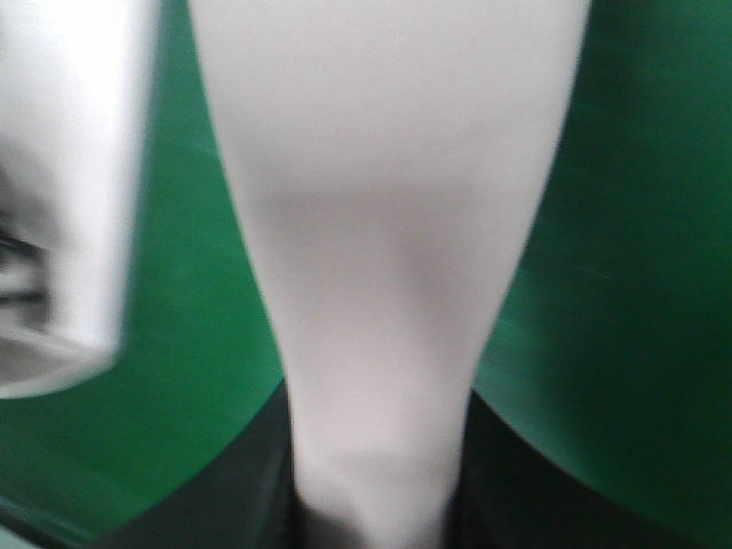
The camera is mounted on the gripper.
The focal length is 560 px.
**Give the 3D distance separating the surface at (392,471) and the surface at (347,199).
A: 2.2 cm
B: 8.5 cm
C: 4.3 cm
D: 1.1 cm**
C

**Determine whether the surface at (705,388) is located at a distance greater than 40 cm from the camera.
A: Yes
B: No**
B

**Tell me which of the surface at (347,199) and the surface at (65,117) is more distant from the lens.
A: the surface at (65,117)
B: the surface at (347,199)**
A

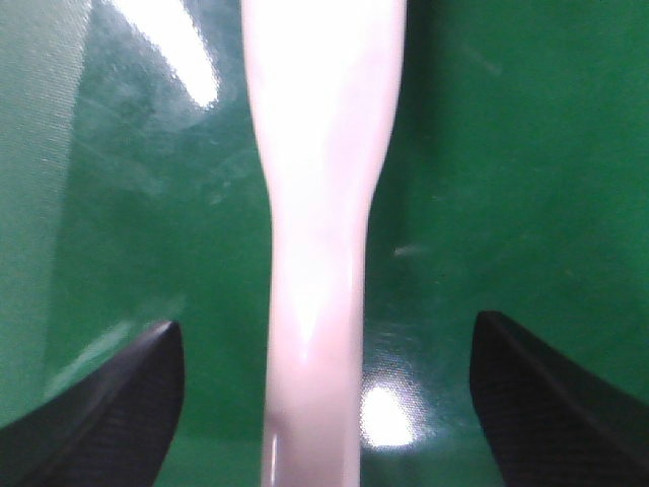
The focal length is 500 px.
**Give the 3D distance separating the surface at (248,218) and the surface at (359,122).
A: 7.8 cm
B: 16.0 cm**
A

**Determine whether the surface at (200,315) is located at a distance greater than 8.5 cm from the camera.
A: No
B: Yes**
B

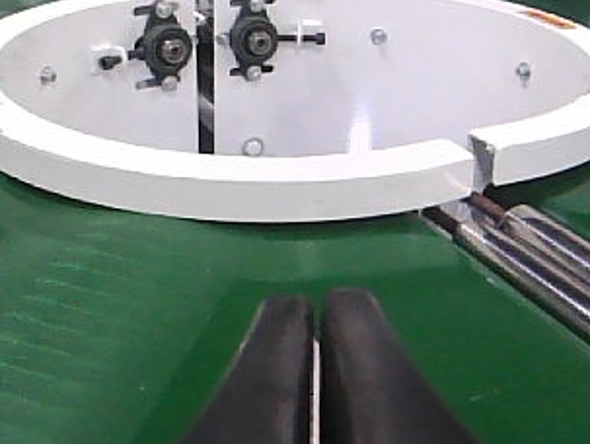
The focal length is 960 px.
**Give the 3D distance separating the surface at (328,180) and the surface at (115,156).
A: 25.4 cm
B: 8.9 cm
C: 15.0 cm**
C

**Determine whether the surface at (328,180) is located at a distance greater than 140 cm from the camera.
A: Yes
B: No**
B

